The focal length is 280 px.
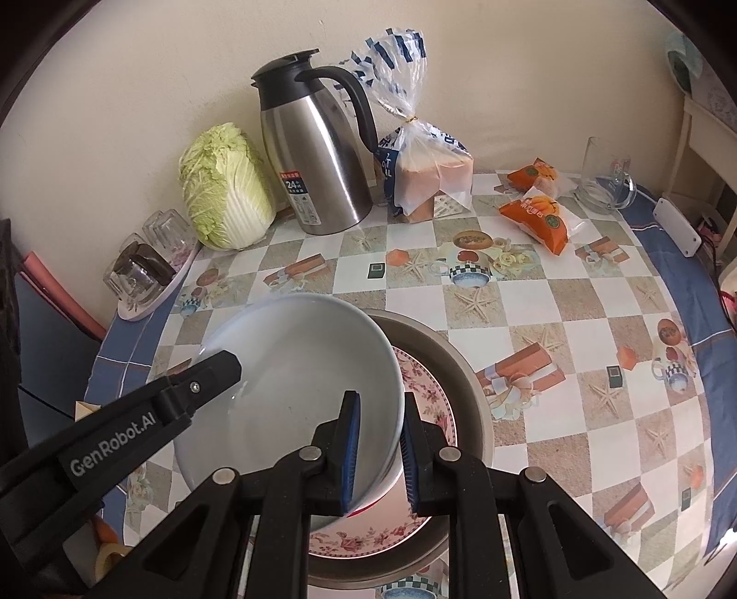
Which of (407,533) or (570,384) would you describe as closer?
(407,533)

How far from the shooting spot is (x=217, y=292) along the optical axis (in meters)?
0.395

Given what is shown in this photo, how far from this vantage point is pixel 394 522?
16.3 centimetres

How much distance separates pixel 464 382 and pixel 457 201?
263 millimetres

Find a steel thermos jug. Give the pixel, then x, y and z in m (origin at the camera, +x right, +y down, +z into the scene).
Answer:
(318, 151), at (-0.070, -0.220, 0.305)

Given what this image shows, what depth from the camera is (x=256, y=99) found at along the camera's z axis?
328 mm

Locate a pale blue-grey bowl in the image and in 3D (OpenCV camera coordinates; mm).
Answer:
(295,377), at (-44, 29, 152)

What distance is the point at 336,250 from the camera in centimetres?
38.1

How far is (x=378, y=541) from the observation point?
0.149 m

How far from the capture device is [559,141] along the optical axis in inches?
13.78

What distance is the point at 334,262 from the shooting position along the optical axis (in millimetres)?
368

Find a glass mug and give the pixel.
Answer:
(603, 176)

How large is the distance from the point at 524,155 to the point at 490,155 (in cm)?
6.9

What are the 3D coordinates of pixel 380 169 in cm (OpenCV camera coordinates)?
(1.0, -21.6, 35.0)

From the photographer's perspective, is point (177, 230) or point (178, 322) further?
point (177, 230)

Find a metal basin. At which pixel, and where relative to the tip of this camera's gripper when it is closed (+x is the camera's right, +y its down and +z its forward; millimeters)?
[465,373], offset (66, -1, 69)

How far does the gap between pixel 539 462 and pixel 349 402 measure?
197 millimetres

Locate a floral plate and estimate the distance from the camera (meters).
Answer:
(429, 405), 0.208 meters

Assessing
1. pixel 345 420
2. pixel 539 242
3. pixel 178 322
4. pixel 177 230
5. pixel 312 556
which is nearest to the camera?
pixel 345 420

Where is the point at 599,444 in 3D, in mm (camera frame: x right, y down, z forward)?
(210, 111, 183)

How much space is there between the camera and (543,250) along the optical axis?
1.019 ft

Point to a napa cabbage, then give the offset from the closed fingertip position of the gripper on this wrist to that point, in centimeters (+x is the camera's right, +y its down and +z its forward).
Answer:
[226,189], offset (-20.5, -22.4, 19.1)

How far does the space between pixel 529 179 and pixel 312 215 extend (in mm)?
340
